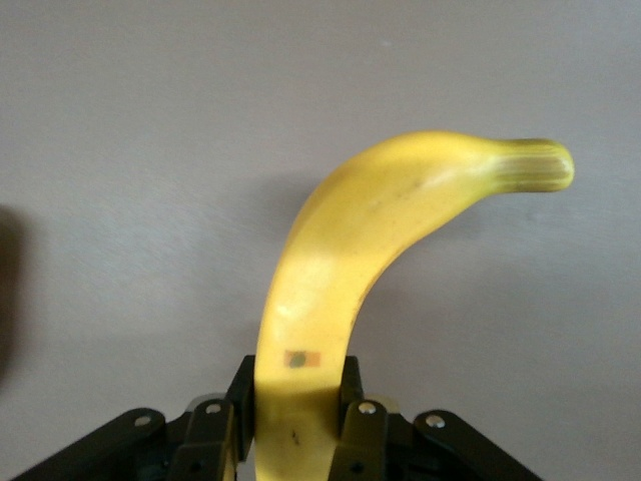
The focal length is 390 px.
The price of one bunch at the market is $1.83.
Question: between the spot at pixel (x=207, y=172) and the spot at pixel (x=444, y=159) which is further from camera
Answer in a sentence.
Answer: From the camera's viewpoint, the farther of the spot at pixel (x=207, y=172) and the spot at pixel (x=444, y=159) is the spot at pixel (x=207, y=172).

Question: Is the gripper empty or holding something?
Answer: Holding something

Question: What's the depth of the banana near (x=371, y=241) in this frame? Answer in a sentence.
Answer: In camera coordinates, the banana near (x=371, y=241) has a depth of 127 mm.

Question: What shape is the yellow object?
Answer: It is long and curved, narrowing to a stubby end.

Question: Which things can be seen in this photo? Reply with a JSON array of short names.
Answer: ["banana", "black gripper fingers", "grey surface"]

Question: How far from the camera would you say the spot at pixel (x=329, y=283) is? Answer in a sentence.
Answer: In camera coordinates, the spot at pixel (x=329, y=283) has a depth of 127 mm.

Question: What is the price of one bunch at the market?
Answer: $1.83

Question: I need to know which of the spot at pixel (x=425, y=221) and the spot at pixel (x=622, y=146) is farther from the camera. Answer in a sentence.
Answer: Looking at the spot at pixel (x=425, y=221) and the spot at pixel (x=622, y=146), the one further back is the spot at pixel (x=622, y=146).

